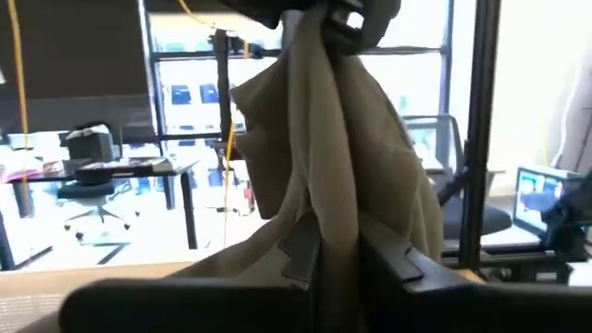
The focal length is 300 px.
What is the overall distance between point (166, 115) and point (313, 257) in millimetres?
3091

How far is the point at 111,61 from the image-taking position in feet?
8.636

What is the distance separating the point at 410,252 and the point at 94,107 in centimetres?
320.5

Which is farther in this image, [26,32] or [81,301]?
[26,32]

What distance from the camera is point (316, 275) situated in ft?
0.222

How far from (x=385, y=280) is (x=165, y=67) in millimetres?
3138

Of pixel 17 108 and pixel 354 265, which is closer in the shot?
pixel 354 265

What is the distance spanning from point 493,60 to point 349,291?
653 mm

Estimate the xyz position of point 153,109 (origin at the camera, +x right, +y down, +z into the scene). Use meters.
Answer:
(-1.349, -0.560, 2.757)

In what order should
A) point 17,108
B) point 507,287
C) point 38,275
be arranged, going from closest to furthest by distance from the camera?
point 507,287 < point 38,275 < point 17,108

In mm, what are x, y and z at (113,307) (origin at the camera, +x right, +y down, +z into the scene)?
(-22, 17, 36)

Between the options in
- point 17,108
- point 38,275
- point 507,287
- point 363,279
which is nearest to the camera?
point 507,287

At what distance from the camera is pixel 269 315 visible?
0.035 m

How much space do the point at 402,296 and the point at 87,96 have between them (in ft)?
10.760

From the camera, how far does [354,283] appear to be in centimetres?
8.1

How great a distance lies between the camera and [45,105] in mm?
2532

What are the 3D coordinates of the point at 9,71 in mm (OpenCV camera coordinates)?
(-2380, -811, 2444)

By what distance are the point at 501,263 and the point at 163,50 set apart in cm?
300.5

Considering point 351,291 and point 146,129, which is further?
point 146,129

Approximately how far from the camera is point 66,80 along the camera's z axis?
2575 millimetres

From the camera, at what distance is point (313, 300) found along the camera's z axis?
2.45 inches

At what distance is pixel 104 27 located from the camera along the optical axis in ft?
8.441

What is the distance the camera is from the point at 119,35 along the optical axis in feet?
8.572
